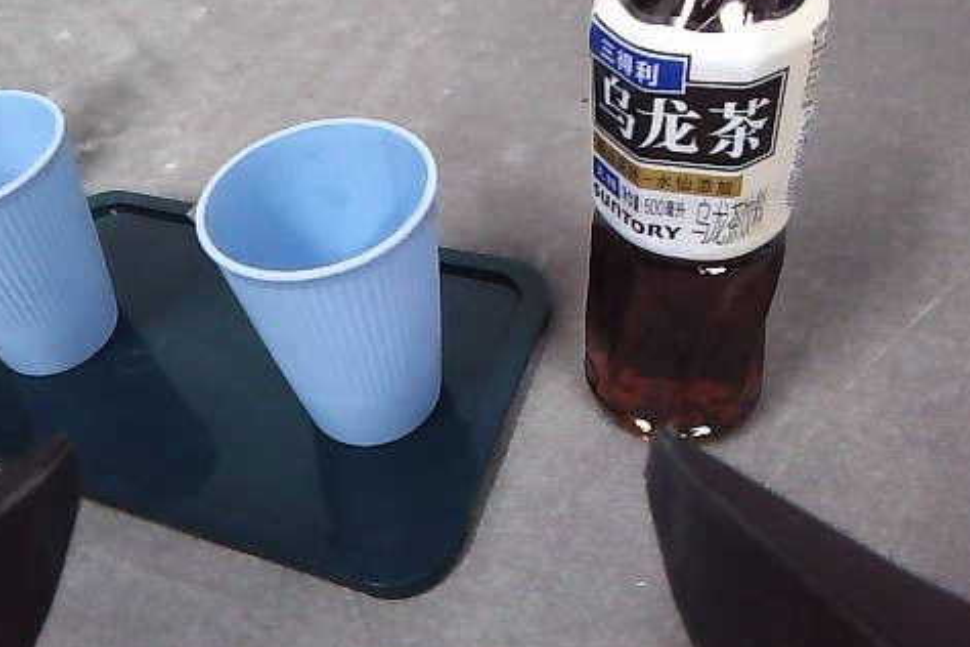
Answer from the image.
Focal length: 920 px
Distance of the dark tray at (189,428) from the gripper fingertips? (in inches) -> The gap is 10.6 inches.
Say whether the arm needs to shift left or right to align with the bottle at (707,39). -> The bottle at (707,39)? right.
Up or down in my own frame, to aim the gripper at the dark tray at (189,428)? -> Shift down.
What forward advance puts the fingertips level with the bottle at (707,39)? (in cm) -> About 11.8 centimetres, forward only.
